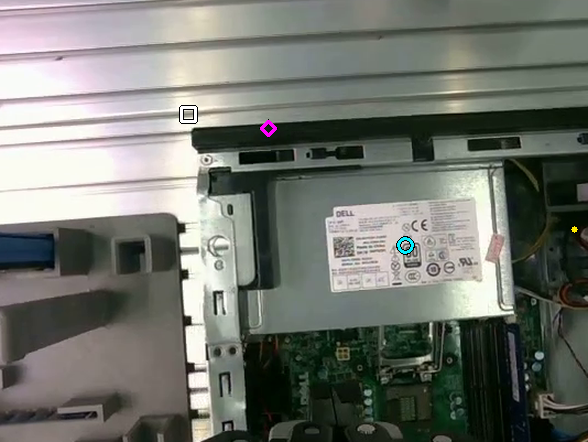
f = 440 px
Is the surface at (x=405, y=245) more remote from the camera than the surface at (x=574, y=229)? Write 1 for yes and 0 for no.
0

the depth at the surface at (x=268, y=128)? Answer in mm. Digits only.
210

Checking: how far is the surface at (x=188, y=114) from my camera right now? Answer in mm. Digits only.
383

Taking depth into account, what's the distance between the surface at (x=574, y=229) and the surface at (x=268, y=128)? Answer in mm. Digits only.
251

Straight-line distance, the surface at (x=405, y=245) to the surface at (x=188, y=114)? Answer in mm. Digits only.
244

